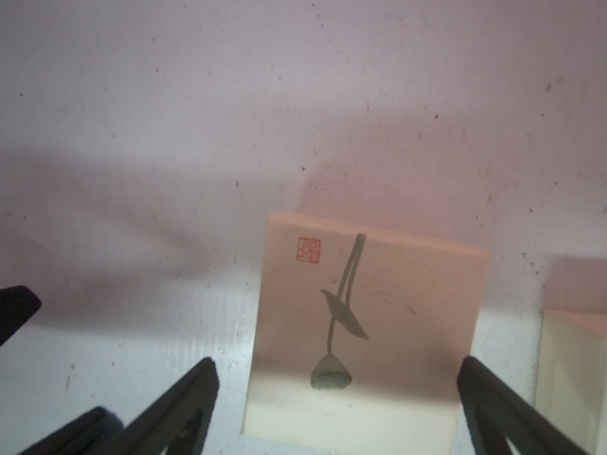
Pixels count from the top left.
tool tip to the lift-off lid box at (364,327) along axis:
0.9 centimeters
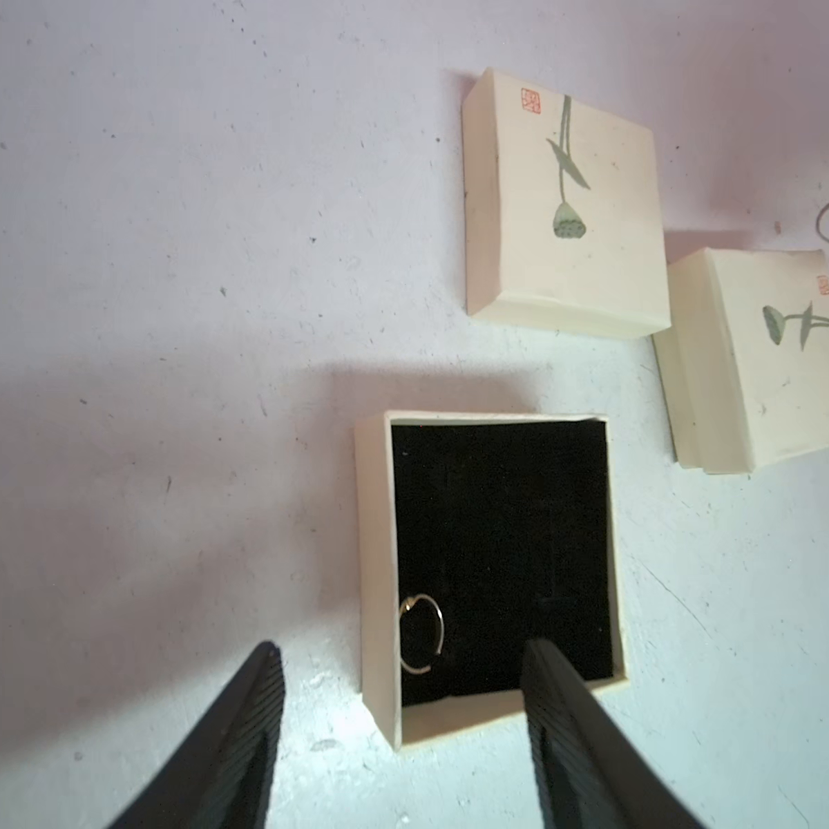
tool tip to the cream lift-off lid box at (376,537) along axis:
4.7 centimeters
